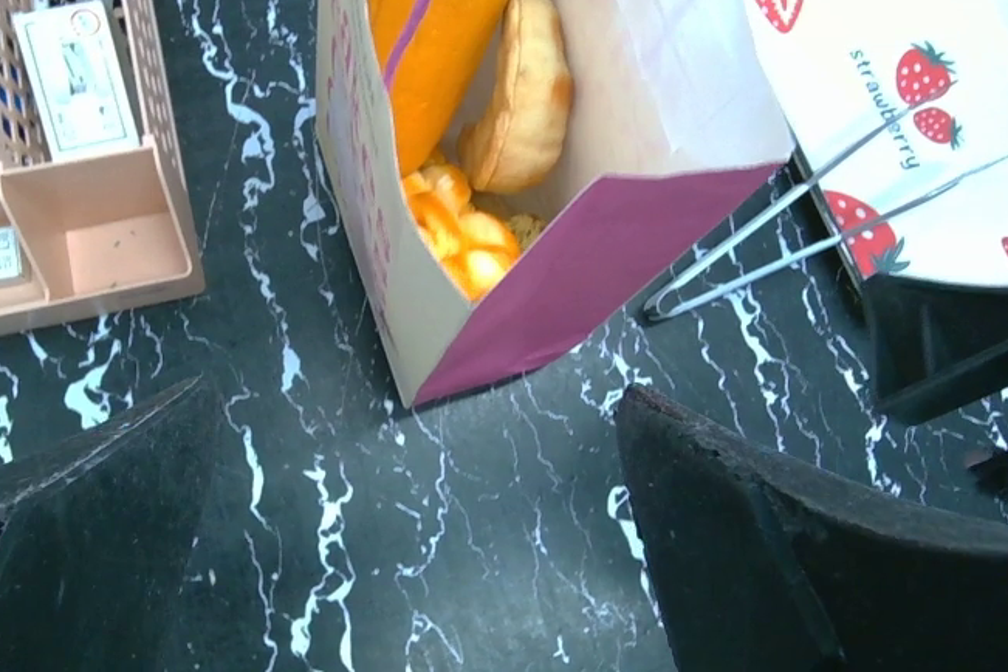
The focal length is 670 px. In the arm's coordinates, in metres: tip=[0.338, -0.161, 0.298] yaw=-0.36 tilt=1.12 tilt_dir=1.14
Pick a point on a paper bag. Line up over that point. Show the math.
Paper bag: at (680, 141)
Going straight down, the gripper lands at: (363, 443)
Offset right in the image ≈ 0.106 m
Offset up in the image ≈ 0.101 m
Image right, in the arm's axes = (cos(yaw), sin(yaw)) = (cos(-0.36), sin(-0.36)) = (0.936, -0.352)
Image up, in the arm's axes = (-sin(yaw), cos(yaw)) = (0.352, 0.936)
Move = offset right · image right + offset up · image up = 0.106 · (0.936, -0.352) + 0.101 · (0.352, 0.936) = (0.135, 0.057) m
Goal = tip + move = (0.338, -0.161) + (0.135, 0.057) = (0.473, -0.104) m
Distance to move = √(0.135² + 0.057²) = 0.147 m
Already lined up (within 0.02 m)? 0.147 ≥ 0.02, so no
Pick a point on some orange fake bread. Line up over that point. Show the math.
Orange fake bread: at (511, 146)
Going straight down, the gripper lands at: (363, 443)
Offset right in the image ≈ 0.064 m
Offset up in the image ≈ 0.139 m
Image right, in the arm's axes = (cos(yaw), sin(yaw)) = (cos(-0.36), sin(-0.36)) = (0.936, -0.352)
Image up, in the arm's axes = (-sin(yaw), cos(yaw)) = (0.352, 0.936)
Move = offset right · image right + offset up · image up = 0.064 · (0.936, -0.352) + 0.139 · (0.352, 0.936) = (0.109, 0.108) m
Goal = tip + move = (0.338, -0.161) + (0.109, 0.108) = (0.447, -0.053) m
Distance to move = √(0.109² + 0.108²) = 0.153 m
Already lined up (within 0.02 m)? 0.153 ≥ 0.02, so no
